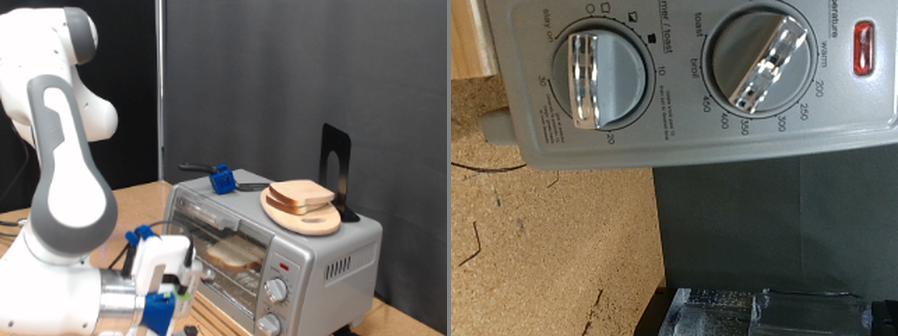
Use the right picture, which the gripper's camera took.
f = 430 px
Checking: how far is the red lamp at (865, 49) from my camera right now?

Roughly 16 centimeters

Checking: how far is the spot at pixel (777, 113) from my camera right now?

Roughly 16 centimeters

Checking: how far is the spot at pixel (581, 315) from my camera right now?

Roughly 38 centimeters

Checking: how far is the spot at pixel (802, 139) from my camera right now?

Roughly 17 centimeters

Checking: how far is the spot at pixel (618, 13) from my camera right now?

Roughly 16 centimeters

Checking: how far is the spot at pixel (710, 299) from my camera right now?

Roughly 57 centimeters

